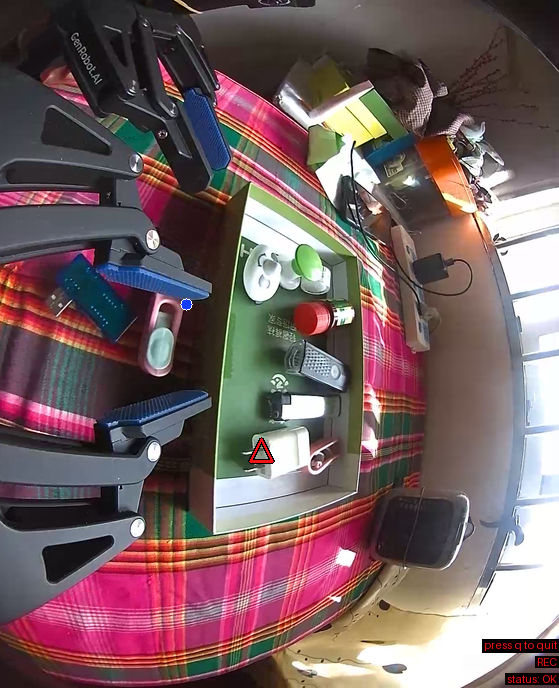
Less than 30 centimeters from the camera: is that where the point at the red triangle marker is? Yes
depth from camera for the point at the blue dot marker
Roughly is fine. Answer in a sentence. The depth is 17 centimeters.
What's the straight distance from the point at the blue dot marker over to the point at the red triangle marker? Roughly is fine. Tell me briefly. About 11 centimeters, straight-line.
